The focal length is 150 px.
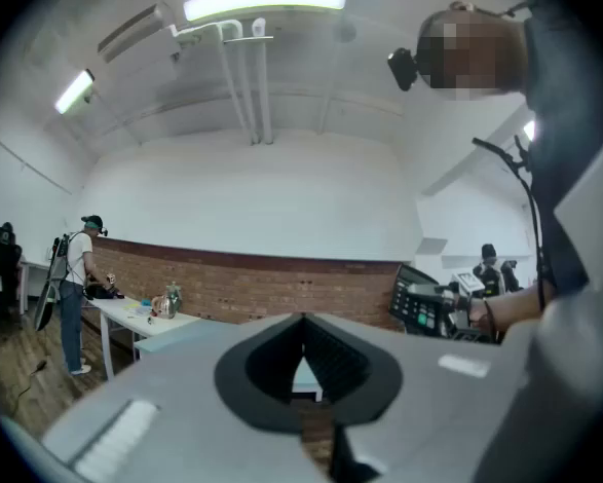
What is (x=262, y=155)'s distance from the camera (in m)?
1.585

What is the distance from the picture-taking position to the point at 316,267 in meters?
1.471

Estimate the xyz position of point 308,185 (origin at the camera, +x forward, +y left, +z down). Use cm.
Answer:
(153.0, -7.4, -57.1)

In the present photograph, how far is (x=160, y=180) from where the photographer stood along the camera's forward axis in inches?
55.74

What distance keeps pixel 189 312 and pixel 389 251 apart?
2.058m

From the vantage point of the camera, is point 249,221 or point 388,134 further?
point 388,134

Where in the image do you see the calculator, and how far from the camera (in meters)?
[417, 304], 0.308 meters

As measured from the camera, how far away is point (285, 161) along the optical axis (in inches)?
62.40

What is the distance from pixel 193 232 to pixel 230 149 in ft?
3.471

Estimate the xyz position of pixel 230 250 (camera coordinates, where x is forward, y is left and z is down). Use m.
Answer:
(1.305, 0.626, 0.078)

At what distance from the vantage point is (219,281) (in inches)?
53.33

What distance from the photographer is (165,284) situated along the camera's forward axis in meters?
1.280

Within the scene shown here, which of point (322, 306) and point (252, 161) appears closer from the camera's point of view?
point (322, 306)

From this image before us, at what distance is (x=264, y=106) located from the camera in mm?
1185

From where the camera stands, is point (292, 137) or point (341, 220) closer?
point (341, 220)

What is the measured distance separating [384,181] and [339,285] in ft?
4.261

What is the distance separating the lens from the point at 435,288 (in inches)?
11.59

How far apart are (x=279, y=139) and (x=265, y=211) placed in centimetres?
98.7
